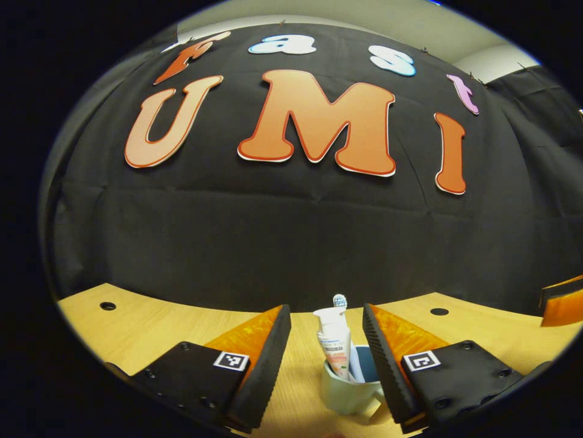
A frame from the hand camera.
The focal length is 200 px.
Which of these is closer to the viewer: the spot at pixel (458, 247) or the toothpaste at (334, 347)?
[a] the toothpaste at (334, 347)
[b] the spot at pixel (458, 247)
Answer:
[a] the toothpaste at (334, 347)
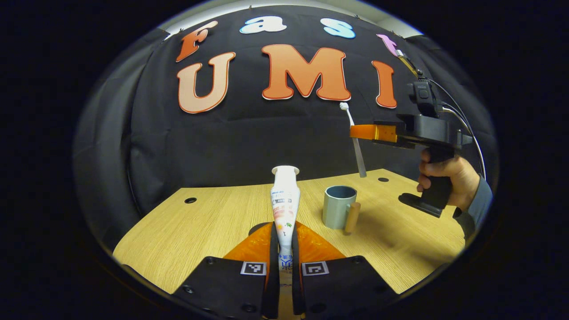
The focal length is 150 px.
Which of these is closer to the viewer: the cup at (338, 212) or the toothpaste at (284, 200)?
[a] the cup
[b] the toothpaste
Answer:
[b] the toothpaste
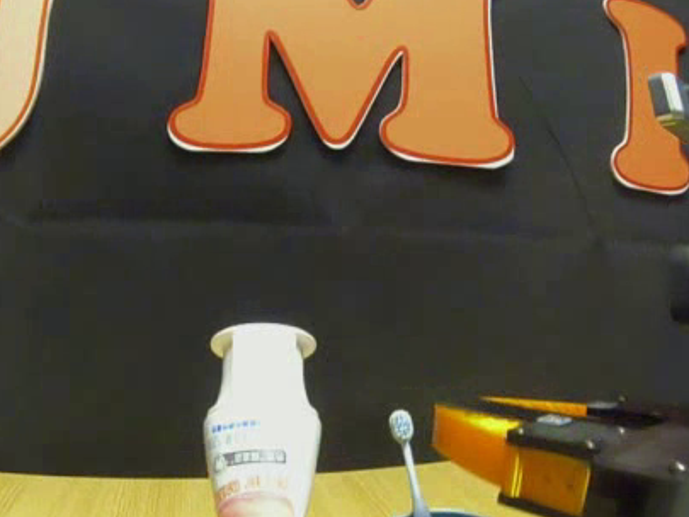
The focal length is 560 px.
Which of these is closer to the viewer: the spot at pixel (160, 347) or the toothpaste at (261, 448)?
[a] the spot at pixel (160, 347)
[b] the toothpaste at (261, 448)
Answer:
[b] the toothpaste at (261, 448)
